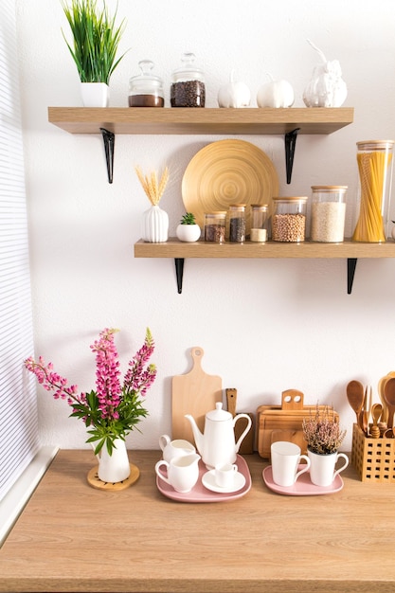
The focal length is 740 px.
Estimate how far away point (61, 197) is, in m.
2.094
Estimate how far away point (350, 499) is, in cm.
194.7
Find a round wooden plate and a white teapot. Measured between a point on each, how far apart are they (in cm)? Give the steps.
Round wooden plate: at (228, 178), depth: about 205.9 cm
White teapot: at (218, 437), depth: about 201.5 cm
Gap across the image: about 71.4 cm
Depth gap = 205.9 - 201.5 = 4.4 cm
Distance = sqrt(gap across the image^2 + depth gap^2) = sqrt(71.4^2 + 4.4^2) = 71.5 cm
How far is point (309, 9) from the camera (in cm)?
200.6
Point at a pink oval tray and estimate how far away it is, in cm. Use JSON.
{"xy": [203, 491], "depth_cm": 195.6}
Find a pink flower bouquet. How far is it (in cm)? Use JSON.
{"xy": [108, 392], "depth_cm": 197.3}
